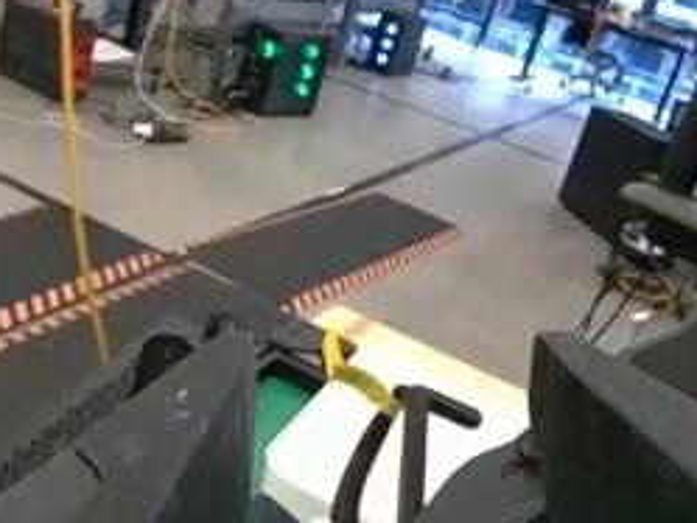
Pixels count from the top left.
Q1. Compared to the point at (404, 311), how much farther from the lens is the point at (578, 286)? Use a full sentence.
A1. In this image, the point at (578, 286) is behind the point at (404, 311) by roughly 0.68 m.

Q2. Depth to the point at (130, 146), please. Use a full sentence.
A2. The z-distance from the camera to the point at (130, 146) is 4.00 m.

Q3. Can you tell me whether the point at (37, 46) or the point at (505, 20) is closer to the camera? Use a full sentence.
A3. For the point at (37, 46) versus the point at (505, 20), closer to the camera is the point at (37, 46).

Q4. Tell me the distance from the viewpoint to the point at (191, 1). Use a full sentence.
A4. The z-distance from the camera to the point at (191, 1) is 4.97 m.

